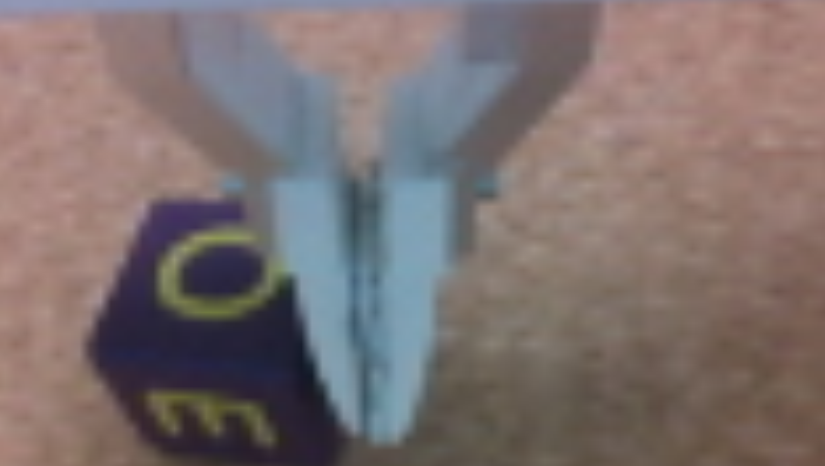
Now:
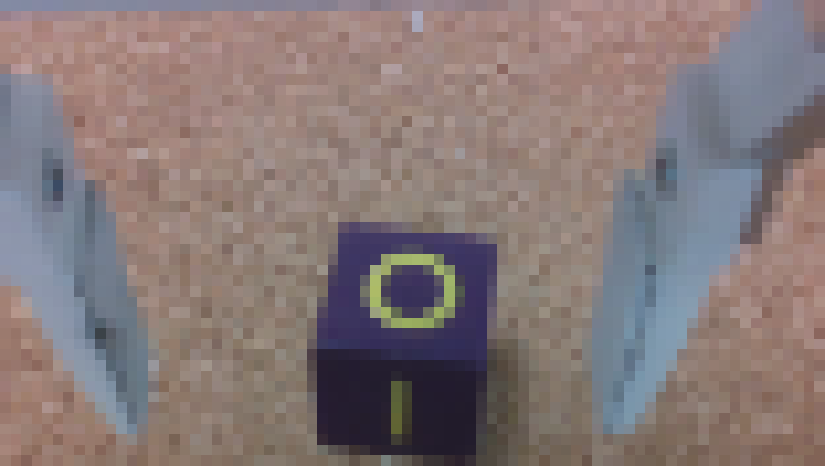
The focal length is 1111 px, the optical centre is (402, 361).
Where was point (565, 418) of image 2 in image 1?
hidden
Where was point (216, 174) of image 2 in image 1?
out of view
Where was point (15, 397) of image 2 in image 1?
out of view
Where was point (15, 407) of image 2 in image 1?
out of view
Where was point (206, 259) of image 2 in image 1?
out of view
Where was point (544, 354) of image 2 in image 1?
hidden
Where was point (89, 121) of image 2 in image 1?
out of view
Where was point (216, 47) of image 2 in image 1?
out of view
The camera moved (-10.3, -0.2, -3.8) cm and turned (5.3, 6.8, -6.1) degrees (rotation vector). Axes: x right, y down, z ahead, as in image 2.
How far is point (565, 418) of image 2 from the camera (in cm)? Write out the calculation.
In image 1: hidden, so can't triangulate
Estimated depth ≈ 25.3 cm
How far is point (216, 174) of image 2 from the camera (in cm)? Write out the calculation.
In image 1: out of view, so can't triangulate
Estimated depth ≈ 30.4 cm
